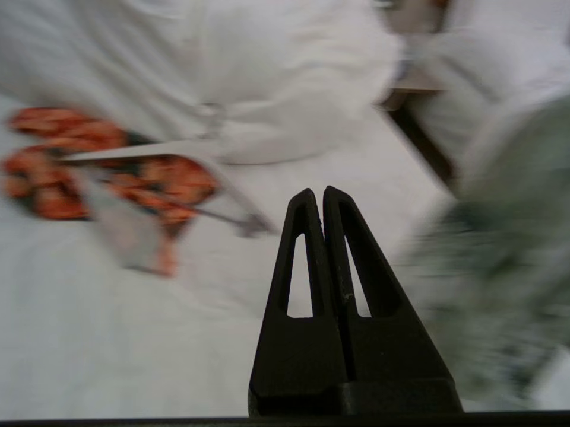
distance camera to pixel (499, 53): 143.9 cm
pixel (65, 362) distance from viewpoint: 53.1 cm
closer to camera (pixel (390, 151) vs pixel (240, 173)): Pixel (240, 173)
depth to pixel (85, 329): 57.0 cm
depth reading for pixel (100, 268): 64.3 cm
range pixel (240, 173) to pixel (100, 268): 36.6 cm
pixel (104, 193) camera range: 71.4 cm
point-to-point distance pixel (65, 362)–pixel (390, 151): 90.6 cm
